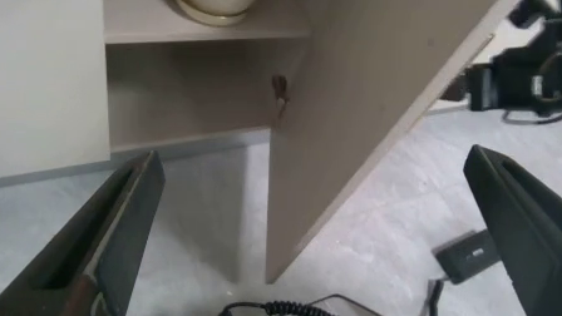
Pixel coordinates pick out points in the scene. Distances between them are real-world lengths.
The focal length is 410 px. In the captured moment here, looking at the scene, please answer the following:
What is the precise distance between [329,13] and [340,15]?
0.205ft

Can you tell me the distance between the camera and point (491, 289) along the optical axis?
108.4 centimetres

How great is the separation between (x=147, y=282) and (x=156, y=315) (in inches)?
2.71

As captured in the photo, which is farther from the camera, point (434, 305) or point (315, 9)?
point (434, 305)

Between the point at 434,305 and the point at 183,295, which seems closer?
the point at 183,295

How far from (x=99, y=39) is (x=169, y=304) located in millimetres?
515

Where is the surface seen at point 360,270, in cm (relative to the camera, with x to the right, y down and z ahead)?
(19.8, 27.8, 99.8)

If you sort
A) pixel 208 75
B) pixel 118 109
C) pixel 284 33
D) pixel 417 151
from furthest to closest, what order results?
pixel 417 151, pixel 208 75, pixel 118 109, pixel 284 33

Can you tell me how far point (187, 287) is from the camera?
84.4 cm

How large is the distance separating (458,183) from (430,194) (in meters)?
0.13

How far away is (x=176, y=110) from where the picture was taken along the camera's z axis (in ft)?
3.02

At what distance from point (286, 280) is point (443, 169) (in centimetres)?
67.7

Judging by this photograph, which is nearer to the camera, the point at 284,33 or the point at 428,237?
the point at 284,33

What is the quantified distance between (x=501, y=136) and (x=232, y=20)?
119.9 centimetres

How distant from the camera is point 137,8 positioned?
673 mm

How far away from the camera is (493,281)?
1.10 metres

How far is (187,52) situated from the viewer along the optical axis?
1.02m

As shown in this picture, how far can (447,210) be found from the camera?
1.21 m

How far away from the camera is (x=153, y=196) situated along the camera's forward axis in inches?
5.84

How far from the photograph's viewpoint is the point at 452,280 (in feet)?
3.45

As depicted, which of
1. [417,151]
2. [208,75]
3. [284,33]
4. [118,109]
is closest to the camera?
[284,33]

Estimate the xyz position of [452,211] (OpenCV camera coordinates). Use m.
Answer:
(0.513, 0.159, 1.208)

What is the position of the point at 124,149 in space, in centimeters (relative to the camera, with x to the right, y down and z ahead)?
(-31.4, -1.6, 83.2)
